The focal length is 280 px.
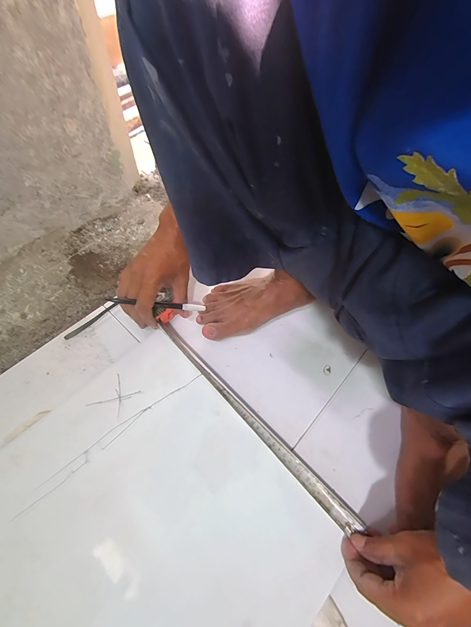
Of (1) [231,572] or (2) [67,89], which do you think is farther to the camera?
(2) [67,89]

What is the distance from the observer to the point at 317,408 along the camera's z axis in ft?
1.440

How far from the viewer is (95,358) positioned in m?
0.464

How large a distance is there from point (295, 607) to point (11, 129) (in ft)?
2.649

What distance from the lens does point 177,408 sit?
410 mm

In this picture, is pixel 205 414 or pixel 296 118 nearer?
pixel 296 118

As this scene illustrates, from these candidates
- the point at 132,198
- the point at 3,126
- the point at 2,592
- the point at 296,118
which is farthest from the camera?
the point at 132,198

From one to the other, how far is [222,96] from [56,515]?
0.467m

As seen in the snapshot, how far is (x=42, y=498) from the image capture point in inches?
13.68

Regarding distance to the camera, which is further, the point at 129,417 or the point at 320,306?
the point at 320,306

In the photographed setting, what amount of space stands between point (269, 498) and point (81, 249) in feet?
2.035

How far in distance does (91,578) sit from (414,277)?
1.495ft

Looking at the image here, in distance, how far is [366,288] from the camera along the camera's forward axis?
22.1cm

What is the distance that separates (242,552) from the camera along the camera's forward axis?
336mm

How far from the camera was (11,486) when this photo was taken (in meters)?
0.351

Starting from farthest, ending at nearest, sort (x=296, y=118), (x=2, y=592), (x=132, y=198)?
1. (x=132, y=198)
2. (x=2, y=592)
3. (x=296, y=118)

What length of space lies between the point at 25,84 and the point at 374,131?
58.6 cm

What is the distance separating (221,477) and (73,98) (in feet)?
2.248

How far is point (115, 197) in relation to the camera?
2.295ft

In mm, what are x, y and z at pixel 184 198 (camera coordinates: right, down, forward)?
(-51, -116, 283)

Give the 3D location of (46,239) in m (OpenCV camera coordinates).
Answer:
(-0.422, -0.165, 0.627)

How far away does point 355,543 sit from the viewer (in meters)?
0.332

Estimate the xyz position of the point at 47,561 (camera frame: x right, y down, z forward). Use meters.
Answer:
(-0.216, 0.286, 0.323)
